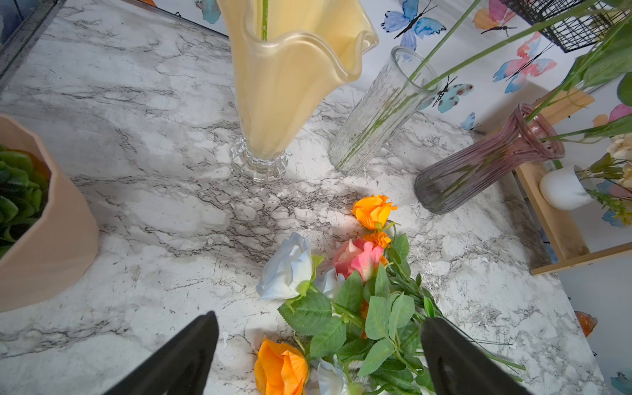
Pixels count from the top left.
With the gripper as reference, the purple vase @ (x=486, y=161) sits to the right.
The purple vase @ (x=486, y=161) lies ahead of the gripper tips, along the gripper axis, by 11.5 inches.
